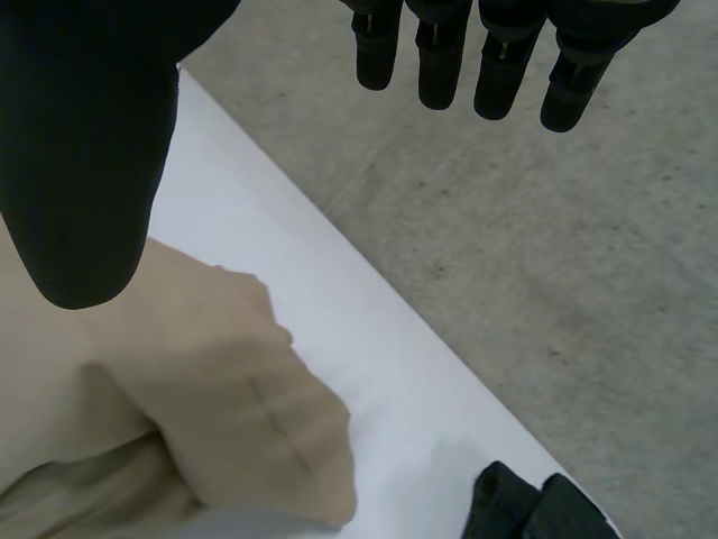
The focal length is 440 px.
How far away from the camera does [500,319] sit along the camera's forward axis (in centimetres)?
65.6

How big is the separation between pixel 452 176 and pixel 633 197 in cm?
24.2

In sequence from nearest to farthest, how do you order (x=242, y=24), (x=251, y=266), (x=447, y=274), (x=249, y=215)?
(x=251, y=266) < (x=249, y=215) < (x=447, y=274) < (x=242, y=24)

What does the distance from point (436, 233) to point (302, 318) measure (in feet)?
1.03

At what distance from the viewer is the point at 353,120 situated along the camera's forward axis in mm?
738

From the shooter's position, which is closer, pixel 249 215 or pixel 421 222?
pixel 249 215

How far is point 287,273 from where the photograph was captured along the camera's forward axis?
1.668 feet

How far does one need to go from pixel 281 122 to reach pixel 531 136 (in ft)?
1.41

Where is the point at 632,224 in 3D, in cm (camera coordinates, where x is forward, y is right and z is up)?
(57.5, 36.3, 5.5)

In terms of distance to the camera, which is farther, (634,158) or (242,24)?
(242,24)

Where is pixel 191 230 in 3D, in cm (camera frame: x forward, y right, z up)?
(43.9, -16.3, 3.5)

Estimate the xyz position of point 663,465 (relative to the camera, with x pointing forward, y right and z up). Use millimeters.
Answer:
(576, 406, -263)

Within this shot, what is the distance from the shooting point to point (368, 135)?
0.73 metres

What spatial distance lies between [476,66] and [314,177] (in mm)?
314

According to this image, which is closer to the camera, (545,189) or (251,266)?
(251,266)

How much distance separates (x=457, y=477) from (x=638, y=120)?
19.45 inches

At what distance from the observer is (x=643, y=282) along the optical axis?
574 mm

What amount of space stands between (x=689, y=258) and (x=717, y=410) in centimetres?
19.2

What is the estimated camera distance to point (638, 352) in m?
0.58

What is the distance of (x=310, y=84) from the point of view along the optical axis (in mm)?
770

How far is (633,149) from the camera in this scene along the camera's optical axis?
1.868 feet

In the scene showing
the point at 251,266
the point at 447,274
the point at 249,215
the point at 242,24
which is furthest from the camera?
the point at 242,24

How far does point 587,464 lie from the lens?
616 millimetres
